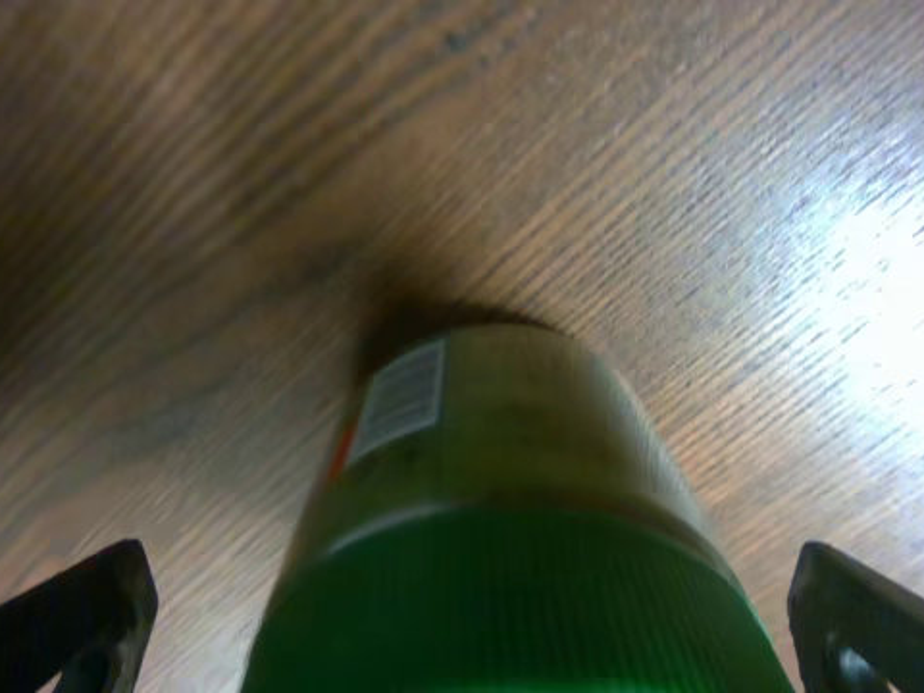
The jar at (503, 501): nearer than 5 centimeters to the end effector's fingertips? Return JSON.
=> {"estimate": true}
